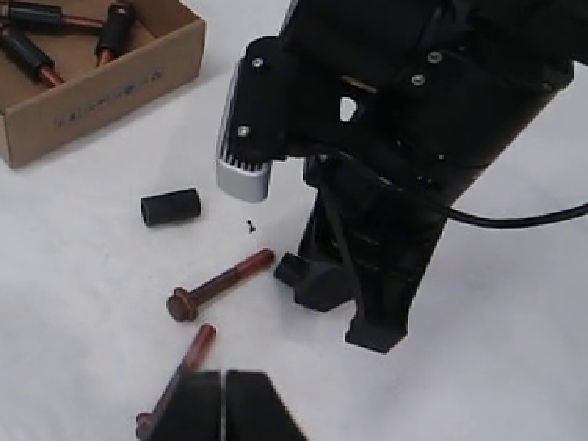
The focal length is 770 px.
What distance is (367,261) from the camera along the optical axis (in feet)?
1.09

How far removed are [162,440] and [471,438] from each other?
36.2cm

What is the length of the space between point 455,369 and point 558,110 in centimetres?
23.4

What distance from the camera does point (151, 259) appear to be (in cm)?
44.3

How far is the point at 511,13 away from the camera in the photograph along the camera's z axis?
0.820 feet

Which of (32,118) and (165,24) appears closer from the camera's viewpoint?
(32,118)

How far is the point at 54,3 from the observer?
0.54 meters

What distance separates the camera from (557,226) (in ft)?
1.71

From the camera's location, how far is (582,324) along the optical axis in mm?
482

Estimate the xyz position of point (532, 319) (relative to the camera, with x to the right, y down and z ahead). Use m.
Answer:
(0.139, 0.058, 0.477)

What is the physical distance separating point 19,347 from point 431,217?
0.22 m

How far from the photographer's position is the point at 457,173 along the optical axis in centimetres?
30.5

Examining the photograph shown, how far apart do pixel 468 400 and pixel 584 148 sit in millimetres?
224

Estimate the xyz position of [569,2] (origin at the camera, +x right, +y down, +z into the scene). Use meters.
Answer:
(0.080, -0.064, 0.238)

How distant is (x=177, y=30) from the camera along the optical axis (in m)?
0.48

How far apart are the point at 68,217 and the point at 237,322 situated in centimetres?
11.8

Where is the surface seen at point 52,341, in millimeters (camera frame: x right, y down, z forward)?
(-128, 65, 403)

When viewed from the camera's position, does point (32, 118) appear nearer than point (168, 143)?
Yes

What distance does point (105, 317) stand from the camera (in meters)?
0.42

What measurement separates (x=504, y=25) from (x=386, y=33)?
0.04 m

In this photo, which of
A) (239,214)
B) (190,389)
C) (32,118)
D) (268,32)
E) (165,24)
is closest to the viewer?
(190,389)

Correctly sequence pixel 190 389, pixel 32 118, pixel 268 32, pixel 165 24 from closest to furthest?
pixel 190 389
pixel 32 118
pixel 165 24
pixel 268 32
